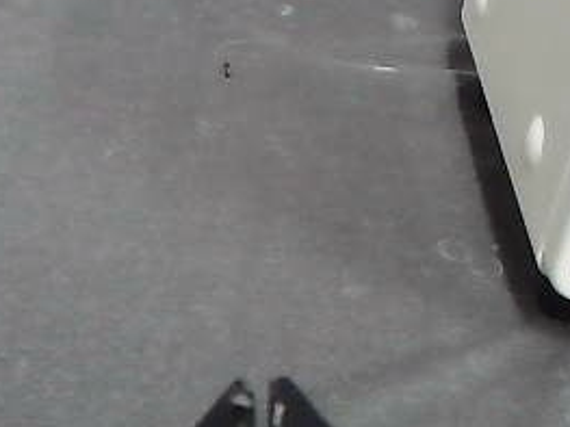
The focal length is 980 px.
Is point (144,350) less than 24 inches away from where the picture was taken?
Yes.
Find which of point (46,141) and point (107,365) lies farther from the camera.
Point (46,141).
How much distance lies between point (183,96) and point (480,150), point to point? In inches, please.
5.2 inches.
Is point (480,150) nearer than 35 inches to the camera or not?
Yes.
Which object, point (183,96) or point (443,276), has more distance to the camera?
Point (183,96).
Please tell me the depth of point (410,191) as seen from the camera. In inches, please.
15.4 inches.
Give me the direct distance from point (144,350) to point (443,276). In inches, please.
4.4 inches.
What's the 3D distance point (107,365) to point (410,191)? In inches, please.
6.0 inches.
